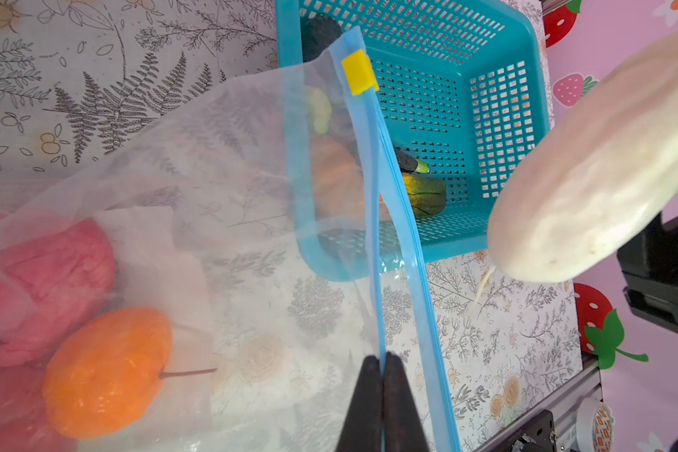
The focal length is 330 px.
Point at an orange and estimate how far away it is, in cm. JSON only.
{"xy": [105, 372], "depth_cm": 18.1}
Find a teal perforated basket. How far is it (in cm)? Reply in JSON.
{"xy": [286, 5], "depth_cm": 22.2}
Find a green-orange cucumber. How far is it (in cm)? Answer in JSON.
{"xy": [422, 192], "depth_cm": 36.1}
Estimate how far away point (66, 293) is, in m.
0.188
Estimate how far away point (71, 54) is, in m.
0.233
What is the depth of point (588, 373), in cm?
64.3
